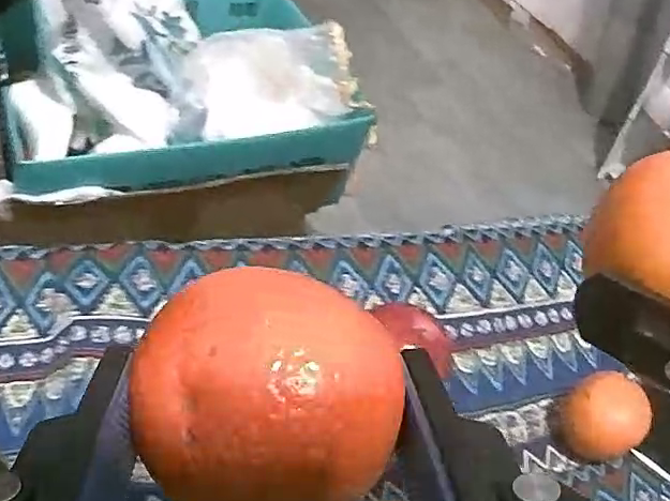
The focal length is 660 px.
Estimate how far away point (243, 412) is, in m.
0.09
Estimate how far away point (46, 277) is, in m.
0.41
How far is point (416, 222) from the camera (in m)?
1.10
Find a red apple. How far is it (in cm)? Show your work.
Location: (412, 328)
Edge pixels: (380, 306), (451, 357)
Apparent size = sqrt((451 - 380)^2 + (357 - 306)^2) = 87 px
Actual size ≈ 5.3 cm
Distance = focal length * actual size / apparent size = 660 * 5.3 / 87 = 40.2 cm
